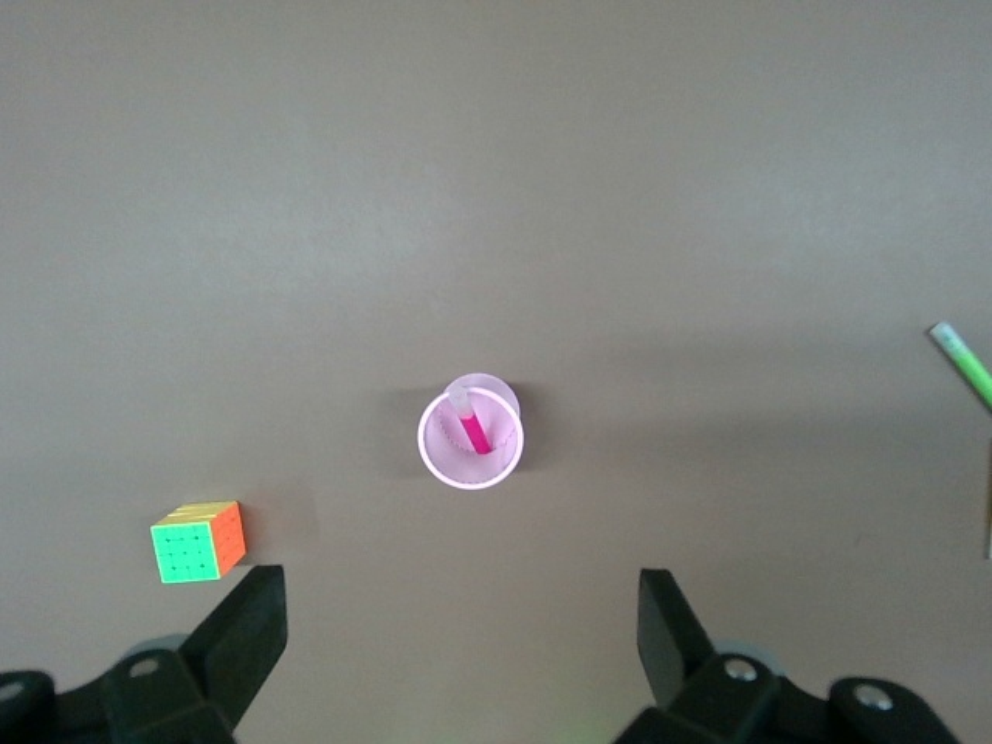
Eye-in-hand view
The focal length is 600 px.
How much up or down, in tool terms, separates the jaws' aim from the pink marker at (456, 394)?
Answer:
Seen from the wrist camera, the pink marker at (456, 394) sits off the gripper axis vertically, at 1.9 cm up.
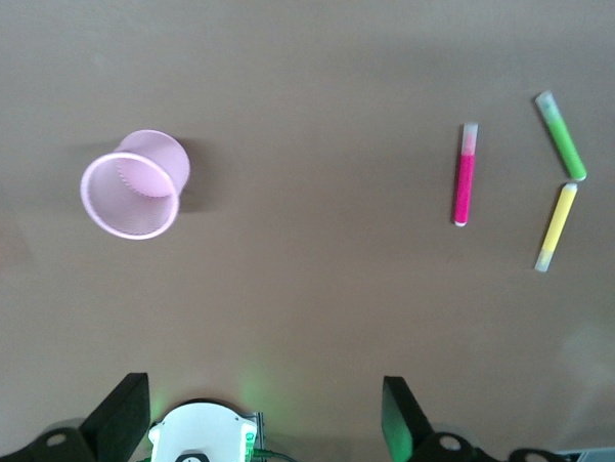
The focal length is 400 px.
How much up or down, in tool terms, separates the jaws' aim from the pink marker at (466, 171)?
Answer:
Seen from the wrist camera, the pink marker at (466, 171) sits off the gripper axis vertically, at 13.0 cm up.
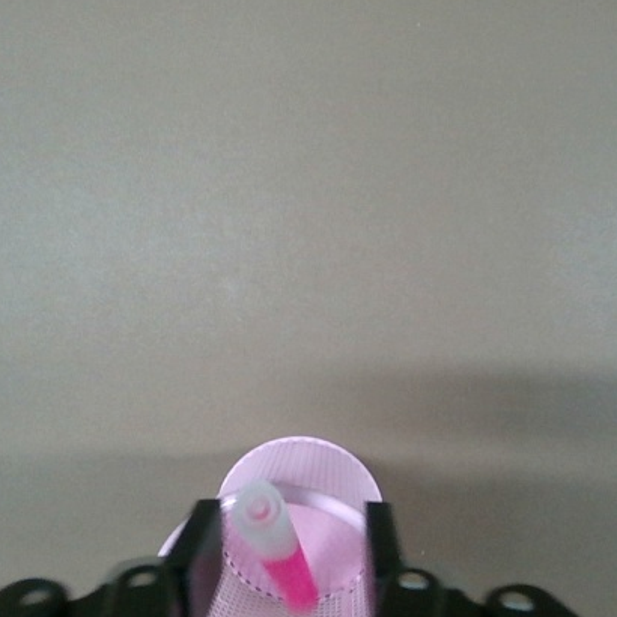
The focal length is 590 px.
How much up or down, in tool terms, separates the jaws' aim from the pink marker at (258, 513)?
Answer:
Seen from the wrist camera, the pink marker at (258, 513) sits off the gripper axis vertically, at 0.5 cm up.
